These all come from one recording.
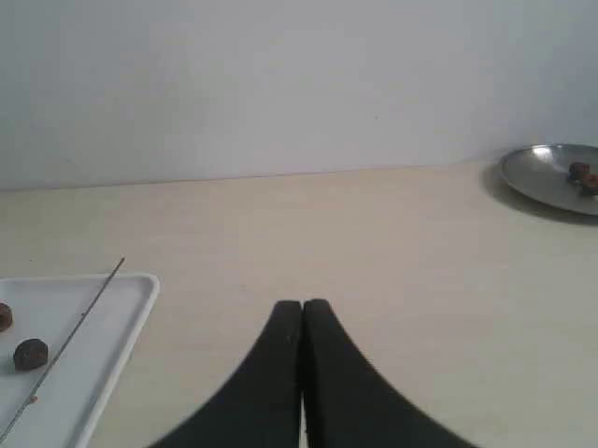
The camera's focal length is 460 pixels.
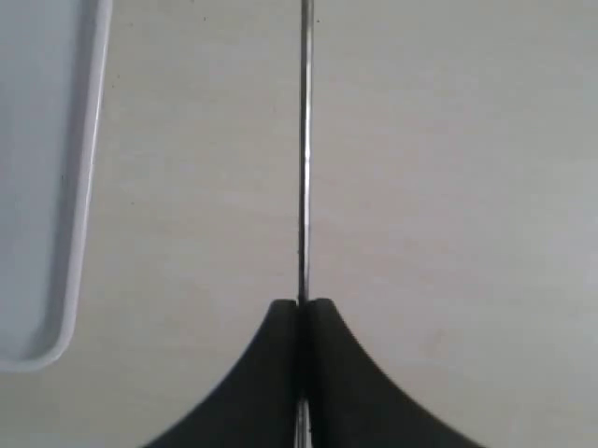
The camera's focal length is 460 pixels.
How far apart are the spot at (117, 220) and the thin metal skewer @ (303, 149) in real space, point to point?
approximately 10.8 centimetres

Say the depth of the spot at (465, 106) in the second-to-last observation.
approximately 63.3 centimetres

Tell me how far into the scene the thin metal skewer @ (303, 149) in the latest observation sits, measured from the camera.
approximately 24.4 centimetres

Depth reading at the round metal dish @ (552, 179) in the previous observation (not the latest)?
approximately 61.4 centimetres

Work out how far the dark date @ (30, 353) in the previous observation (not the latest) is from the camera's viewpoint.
approximately 36.3 centimetres

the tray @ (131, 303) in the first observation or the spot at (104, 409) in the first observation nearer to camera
the spot at (104, 409) in the first observation

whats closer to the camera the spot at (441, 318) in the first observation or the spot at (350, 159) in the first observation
the spot at (441, 318) in the first observation

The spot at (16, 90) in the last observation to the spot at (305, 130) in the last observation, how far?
approximately 15.2 centimetres

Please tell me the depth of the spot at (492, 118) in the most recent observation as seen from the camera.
approximately 24.2 centimetres

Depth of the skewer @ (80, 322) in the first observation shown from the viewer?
approximately 41.6 centimetres

